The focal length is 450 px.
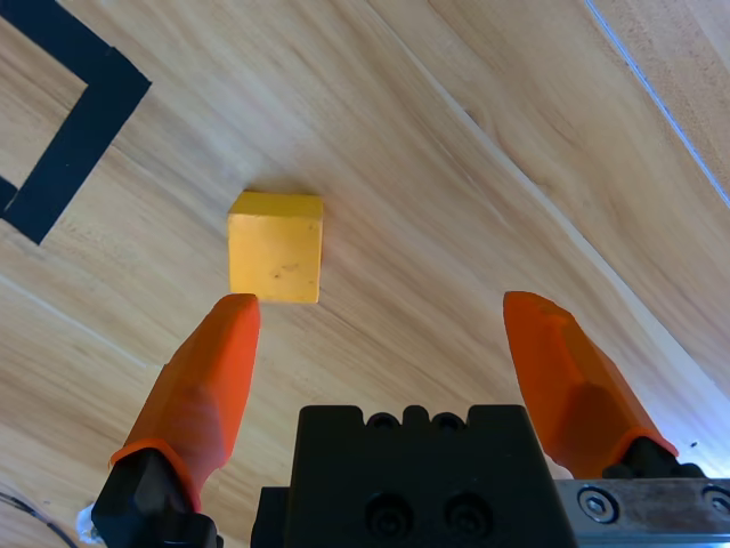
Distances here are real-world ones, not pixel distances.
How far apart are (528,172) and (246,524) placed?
29.5 cm

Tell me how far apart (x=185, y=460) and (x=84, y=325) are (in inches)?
7.39

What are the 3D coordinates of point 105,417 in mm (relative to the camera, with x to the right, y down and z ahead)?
(-157, 81, 268)

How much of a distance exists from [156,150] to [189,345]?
13.1 cm

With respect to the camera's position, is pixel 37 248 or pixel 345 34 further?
pixel 37 248

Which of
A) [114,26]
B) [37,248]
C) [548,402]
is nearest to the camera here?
[548,402]

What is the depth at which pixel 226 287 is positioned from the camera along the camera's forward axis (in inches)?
9.35

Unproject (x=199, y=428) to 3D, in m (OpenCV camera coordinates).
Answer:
(-0.037, 0.033, 0.100)

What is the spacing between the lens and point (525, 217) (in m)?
0.231

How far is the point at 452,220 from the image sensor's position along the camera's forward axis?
0.753 feet

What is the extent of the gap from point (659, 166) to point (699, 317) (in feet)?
0.338

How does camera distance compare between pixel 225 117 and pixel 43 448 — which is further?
pixel 43 448

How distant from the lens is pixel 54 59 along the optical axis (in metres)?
0.189

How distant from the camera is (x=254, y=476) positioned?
29.6cm

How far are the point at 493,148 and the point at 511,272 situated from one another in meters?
0.068

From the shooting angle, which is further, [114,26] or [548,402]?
[114,26]

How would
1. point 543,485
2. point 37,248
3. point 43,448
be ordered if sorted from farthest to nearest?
point 43,448 → point 37,248 → point 543,485

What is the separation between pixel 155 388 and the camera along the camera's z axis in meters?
0.102

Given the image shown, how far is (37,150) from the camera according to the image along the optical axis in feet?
0.666

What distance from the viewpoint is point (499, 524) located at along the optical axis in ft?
0.212

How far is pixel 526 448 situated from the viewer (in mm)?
76

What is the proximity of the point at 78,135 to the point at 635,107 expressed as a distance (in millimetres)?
261

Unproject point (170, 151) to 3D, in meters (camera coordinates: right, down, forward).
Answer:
(-0.091, -0.062, 0.207)
